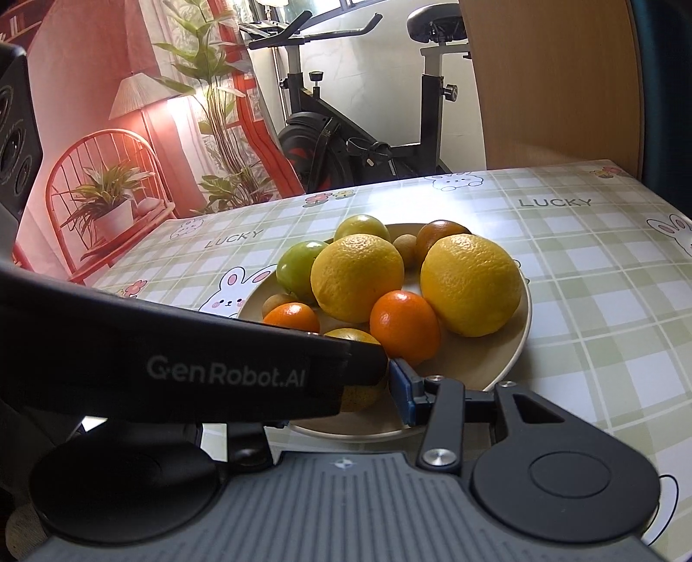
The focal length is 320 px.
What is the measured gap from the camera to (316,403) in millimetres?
85

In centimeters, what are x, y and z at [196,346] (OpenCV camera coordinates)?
(-3.1, 1.3, 6.3)

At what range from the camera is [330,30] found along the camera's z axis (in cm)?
109.2

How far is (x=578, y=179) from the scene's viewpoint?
32.9 cm

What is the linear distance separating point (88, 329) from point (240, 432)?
40 millimetres

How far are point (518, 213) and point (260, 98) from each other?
1.171 meters

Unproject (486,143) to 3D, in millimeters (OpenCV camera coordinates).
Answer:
(272, -272, 531)

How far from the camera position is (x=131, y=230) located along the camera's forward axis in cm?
84.6

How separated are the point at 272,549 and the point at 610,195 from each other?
435mm

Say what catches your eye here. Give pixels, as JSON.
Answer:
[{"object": "exercise bike", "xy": [346, 143]}]

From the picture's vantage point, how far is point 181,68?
0.809 m

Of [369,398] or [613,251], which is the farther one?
[613,251]

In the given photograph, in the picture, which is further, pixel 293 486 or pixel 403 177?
pixel 403 177

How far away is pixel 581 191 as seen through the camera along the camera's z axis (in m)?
0.299

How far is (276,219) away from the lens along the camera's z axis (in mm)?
438

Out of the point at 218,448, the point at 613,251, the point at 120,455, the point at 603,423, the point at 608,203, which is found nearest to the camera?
the point at 120,455

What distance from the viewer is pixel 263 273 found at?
0.323 meters

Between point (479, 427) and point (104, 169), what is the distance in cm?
105.3
